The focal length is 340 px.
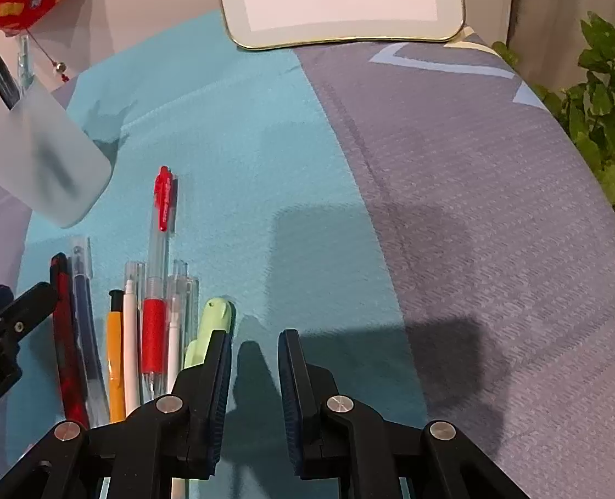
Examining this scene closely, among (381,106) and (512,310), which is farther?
(381,106)

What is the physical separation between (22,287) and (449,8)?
0.387 metres

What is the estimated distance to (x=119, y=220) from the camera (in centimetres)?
19.2

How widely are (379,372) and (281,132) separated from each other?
0.146 metres

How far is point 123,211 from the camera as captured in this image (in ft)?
0.639

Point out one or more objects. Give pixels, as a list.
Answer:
- highlighter (213, 322)

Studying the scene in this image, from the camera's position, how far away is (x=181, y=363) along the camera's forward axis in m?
0.142

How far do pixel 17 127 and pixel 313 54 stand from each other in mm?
212

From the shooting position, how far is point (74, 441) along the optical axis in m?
0.055

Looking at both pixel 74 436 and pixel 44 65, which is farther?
pixel 44 65

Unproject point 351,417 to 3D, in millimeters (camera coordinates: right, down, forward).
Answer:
(12, 40, 74)

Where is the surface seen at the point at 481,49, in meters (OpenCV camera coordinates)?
(0.142, -0.153, 0.206)

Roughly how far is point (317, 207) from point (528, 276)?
111mm

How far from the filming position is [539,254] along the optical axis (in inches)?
5.41

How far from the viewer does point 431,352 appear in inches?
5.10

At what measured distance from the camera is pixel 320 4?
0.691 ft

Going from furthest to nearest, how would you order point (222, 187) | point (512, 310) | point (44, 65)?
point (44, 65) > point (222, 187) > point (512, 310)

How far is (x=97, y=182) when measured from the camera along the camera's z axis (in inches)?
7.93
